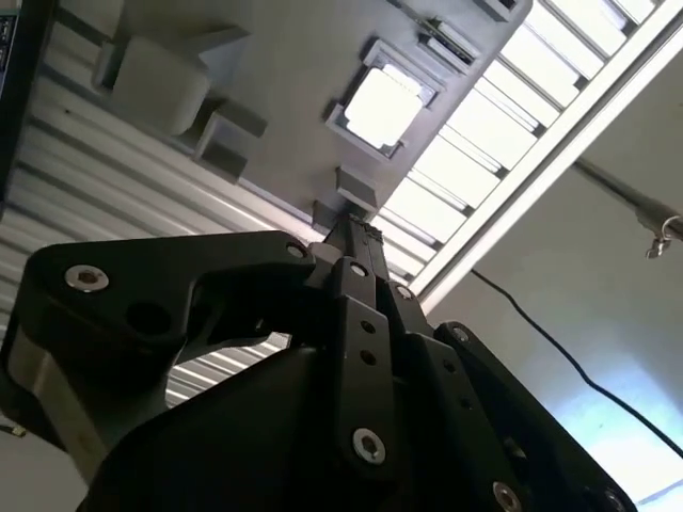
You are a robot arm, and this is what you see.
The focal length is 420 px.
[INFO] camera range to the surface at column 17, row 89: 27.4 centimeters
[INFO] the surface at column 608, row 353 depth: 159.5 centimeters
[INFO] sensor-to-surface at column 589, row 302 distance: 146.3 centimeters
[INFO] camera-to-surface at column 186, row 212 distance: 34.6 centimeters
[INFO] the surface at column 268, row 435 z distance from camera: 6.6 centimeters
